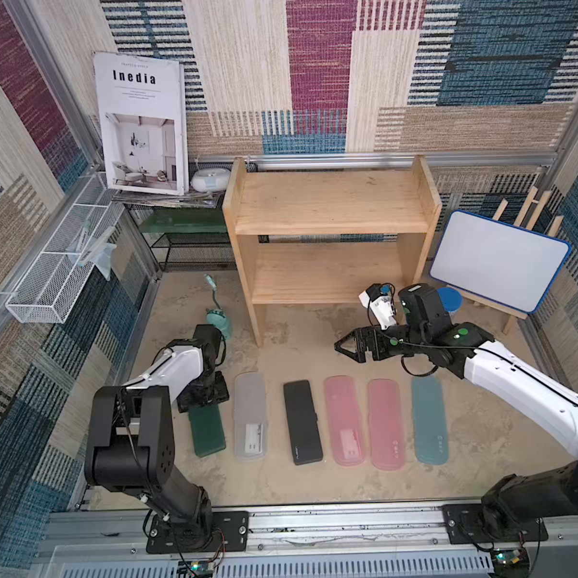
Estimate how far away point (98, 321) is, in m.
0.959
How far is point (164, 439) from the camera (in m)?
0.478
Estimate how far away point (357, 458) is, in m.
0.835
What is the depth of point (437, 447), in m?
0.843
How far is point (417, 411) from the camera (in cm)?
90.7
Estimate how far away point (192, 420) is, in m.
0.884
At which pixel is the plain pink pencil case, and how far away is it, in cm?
(385, 413), 91.0 cm
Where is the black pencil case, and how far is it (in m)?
(304, 431), 0.864 m
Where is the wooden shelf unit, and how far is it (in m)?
(297, 236), 1.193 m
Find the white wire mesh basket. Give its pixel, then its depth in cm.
(47, 294), 71.5 cm
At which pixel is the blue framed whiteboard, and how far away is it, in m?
(472, 248), 0.950 m
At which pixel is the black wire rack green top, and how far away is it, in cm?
(182, 240), 117.1 cm
